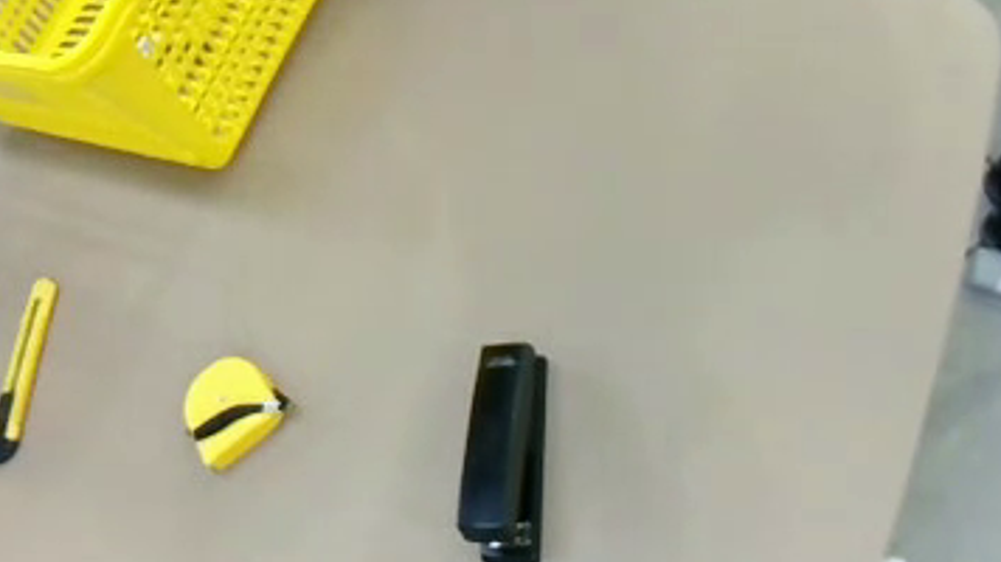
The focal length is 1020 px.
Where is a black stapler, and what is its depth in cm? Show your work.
Location: (501, 465)
Endpoints: (464, 453), (542, 456)
Size in the image = √((542 - 464)² + (456 - 453)²) = 78 px
True size ≈ 4.1 cm
Depth = focal length · true size / size in the image = 1020 · 4.1 / 78 = 53.6 cm
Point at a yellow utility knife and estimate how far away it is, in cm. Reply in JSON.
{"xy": [1, 436], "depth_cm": 68.4}
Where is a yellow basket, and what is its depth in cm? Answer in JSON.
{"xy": [139, 23], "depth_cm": 60.1}
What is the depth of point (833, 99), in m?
0.59
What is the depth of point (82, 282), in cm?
72.7
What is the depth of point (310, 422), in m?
0.62
